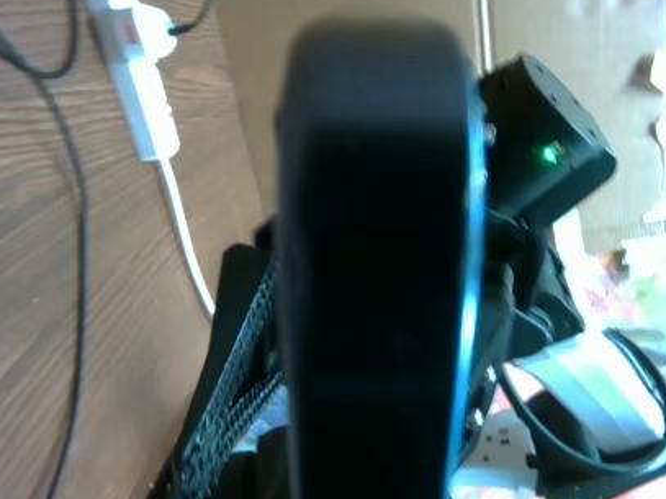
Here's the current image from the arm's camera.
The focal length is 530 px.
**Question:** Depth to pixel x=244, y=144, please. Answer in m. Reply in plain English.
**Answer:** Pixel x=244, y=144 sits 0.981 metres from the camera.

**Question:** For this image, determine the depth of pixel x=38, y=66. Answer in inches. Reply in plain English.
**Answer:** In camera coordinates, pixel x=38, y=66 has a depth of 17.6 inches.

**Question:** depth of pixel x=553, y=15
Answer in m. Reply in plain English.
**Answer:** Seen from the camera, pixel x=553, y=15 lies at a depth of 0.874 metres.

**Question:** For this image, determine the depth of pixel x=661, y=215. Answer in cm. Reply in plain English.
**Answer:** From where the picture was taken, pixel x=661, y=215 is about 99.0 centimetres away.

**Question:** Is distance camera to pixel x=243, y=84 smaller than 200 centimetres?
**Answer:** Yes

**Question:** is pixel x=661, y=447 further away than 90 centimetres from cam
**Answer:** No

